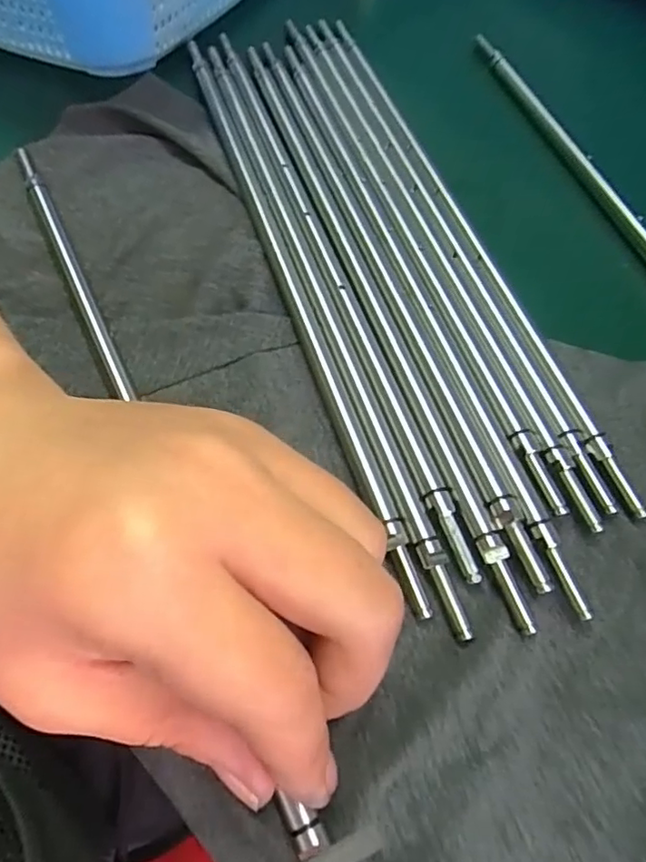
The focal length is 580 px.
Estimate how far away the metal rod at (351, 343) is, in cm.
21.1
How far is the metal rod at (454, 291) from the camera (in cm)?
21.5
